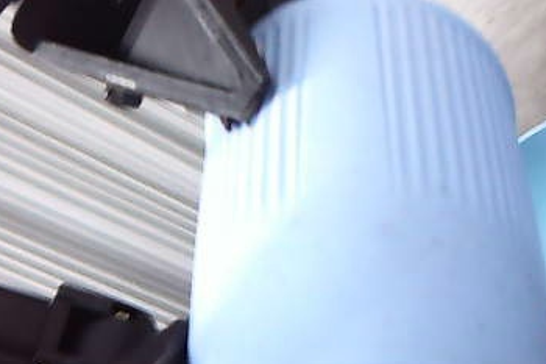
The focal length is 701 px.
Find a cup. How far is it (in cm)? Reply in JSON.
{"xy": [357, 267], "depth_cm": 9.1}
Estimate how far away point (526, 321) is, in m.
0.096
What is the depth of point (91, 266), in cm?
174.5
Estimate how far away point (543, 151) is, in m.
0.276
